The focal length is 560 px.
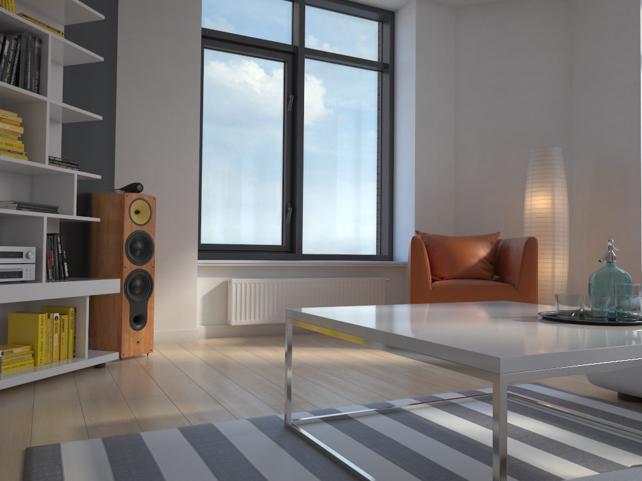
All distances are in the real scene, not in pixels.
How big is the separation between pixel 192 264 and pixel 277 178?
1226 millimetres

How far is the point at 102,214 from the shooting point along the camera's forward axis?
339 cm

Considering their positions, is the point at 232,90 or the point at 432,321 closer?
the point at 432,321

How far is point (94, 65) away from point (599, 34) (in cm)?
398

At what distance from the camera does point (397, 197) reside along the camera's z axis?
5.24 metres

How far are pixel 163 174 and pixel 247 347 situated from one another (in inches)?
54.4

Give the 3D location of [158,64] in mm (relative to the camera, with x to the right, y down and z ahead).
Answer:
(-1168, -1272, 4007)

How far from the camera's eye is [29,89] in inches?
111

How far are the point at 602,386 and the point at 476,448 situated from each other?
105 cm

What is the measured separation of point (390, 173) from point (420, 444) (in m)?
3.67

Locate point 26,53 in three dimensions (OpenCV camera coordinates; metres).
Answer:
(-1.49, -0.95, 2.81)

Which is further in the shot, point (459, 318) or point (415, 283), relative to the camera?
point (415, 283)

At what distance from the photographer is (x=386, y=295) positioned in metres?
5.01

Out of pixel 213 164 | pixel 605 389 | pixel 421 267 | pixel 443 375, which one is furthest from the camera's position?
pixel 213 164

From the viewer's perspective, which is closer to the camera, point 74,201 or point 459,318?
point 459,318

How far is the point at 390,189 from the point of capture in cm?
528

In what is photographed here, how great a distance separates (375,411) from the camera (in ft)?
7.27

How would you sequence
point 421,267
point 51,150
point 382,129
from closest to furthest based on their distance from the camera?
point 51,150
point 421,267
point 382,129

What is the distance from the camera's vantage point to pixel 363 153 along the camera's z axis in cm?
530

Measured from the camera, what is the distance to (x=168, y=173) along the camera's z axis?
402 centimetres

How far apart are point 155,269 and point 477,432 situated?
2.67 m

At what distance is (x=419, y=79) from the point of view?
504 centimetres

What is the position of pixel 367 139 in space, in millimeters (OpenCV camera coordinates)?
(441, -963, 5322)
